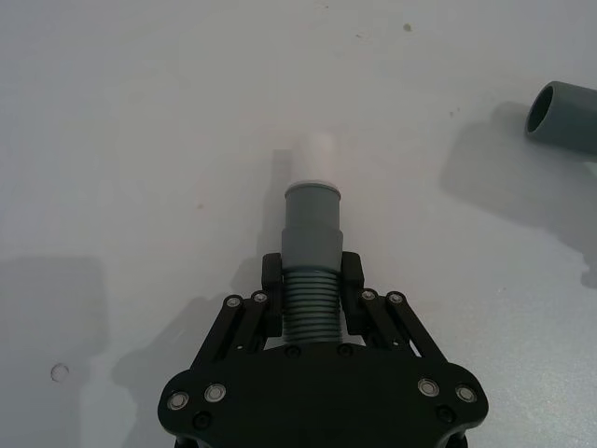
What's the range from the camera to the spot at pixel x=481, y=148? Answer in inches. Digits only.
7.7

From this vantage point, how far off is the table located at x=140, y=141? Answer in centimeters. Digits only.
18.7

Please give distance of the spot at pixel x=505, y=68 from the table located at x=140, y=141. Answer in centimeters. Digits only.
21.0

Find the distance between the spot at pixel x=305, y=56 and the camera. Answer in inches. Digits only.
8.1

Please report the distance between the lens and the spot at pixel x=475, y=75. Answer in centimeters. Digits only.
21.1

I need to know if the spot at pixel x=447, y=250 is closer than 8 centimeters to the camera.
no

